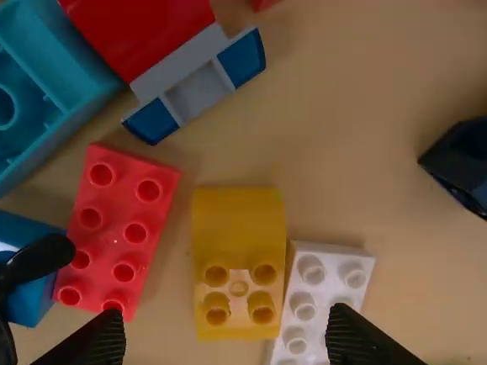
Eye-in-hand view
Keeping the camera still, which direction would the red brick at (x=117, y=226) have to move to be centred left-to-right in the image? Answer left or right.
right
How do I get the white brick at (x=314, y=311) to the location of the red brick at (x=117, y=226)? Answer in camera directions: left/right, up/down, forward/back. (Unit: cm) Round it. Count left and down and forward as positive.
+7, -3, -1
Is the curved yellow brick at (x=239, y=261) misaligned with the gripper's forward direction by a distance of more than 2cm?
no
